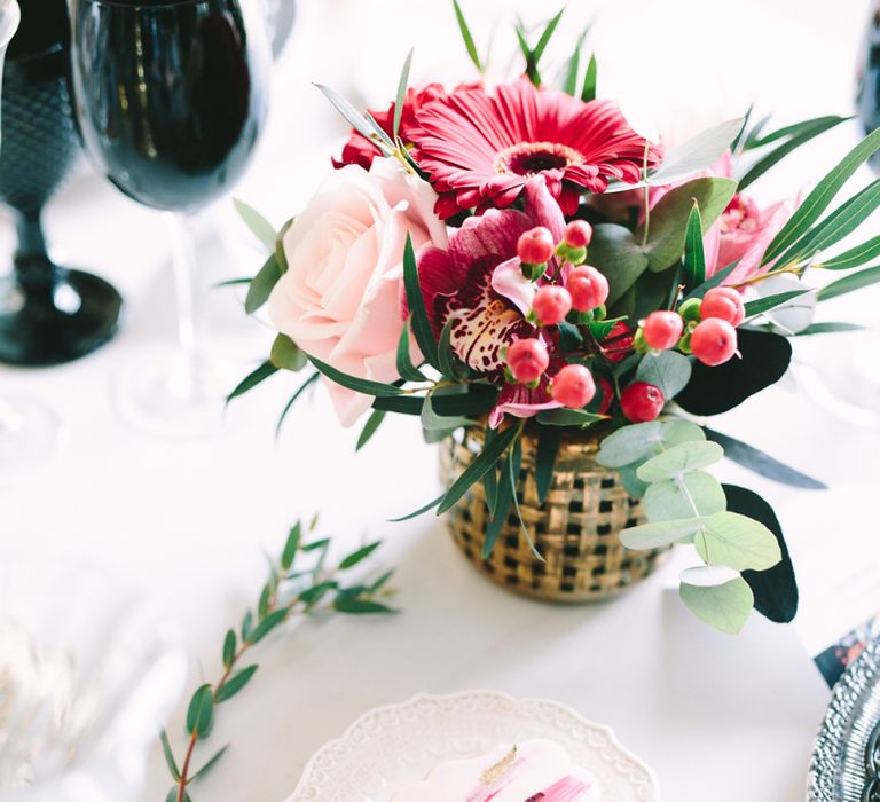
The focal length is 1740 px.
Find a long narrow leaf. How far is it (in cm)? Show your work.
Location: (418, 306)
Edges: (407, 234), (432, 367)
Span in pixels = sqrt((432 - 407)^2 + (367 - 234)^2) = 135 px
True span ≈ 4.8 cm
Depth = focal length * true span / span in pixels = 1740 * 4.8 / 135 = 61.9 cm
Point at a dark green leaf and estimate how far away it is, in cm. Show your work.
Location: (775, 578)
Edges: (745, 488), (786, 622)
Span in pixels = sqrt((786 - 745)^2 + (622 - 488)^2) = 140 px
True span ≈ 5.2 cm
Depth = focal length * true span / span in pixels = 1740 * 5.2 / 140 = 64.6 cm
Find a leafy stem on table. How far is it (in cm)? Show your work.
Location: (269, 613)
Edges: (166, 801), (375, 542)
Span in pixels = sqrt((375 - 166)^2 + (801 - 542)^2) = 333 px
True span ≈ 13.9 cm
Depth = focal length * true span / span in pixels = 1740 * 13.9 / 333 = 72.6 cm
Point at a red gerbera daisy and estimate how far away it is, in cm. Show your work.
Location: (523, 146)
Edges: (415, 146), (658, 148)
Span in pixels = sqrt((658 - 415)^2 + (148 - 146)^2) = 243 px
True span ≈ 8.9 cm
Depth = focal length * true span / span in pixels = 1740 * 8.9 / 243 = 63.7 cm
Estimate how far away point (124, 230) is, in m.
0.955
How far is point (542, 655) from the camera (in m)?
0.715
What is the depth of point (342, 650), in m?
0.719
